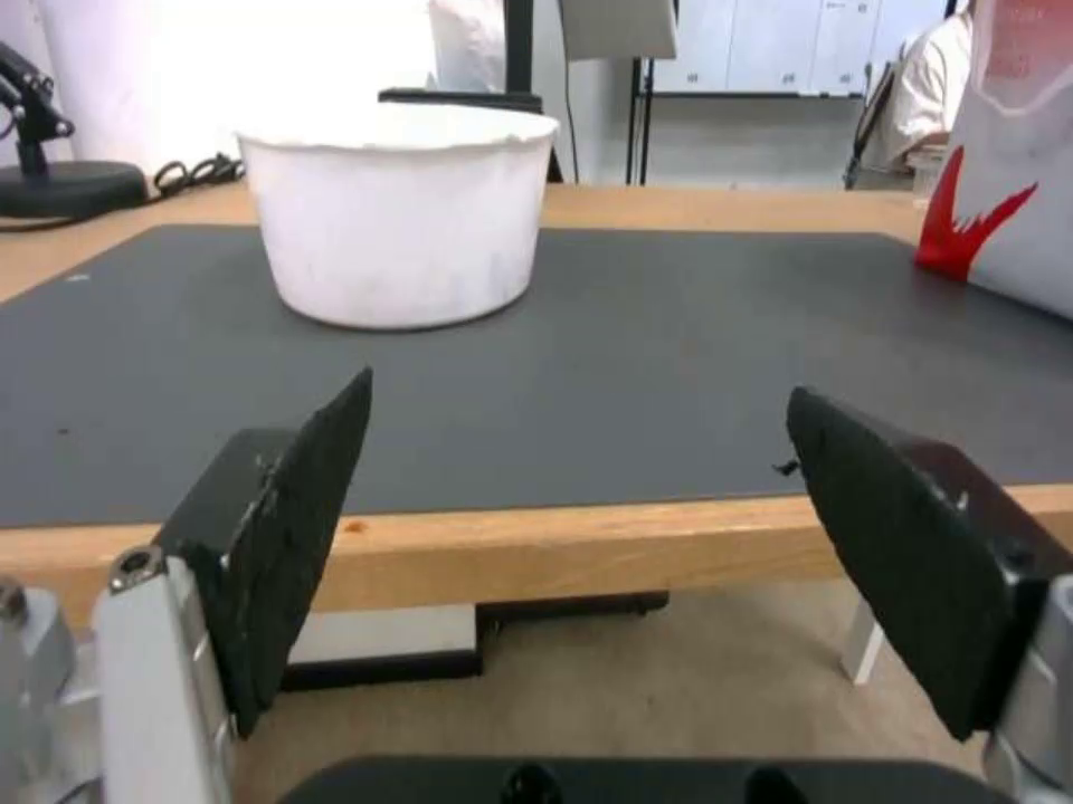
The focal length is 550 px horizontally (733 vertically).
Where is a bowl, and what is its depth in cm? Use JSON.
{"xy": [397, 213], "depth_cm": 32.2}
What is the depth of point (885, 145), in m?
1.914
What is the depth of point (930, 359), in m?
0.362
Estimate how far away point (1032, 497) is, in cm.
25.6
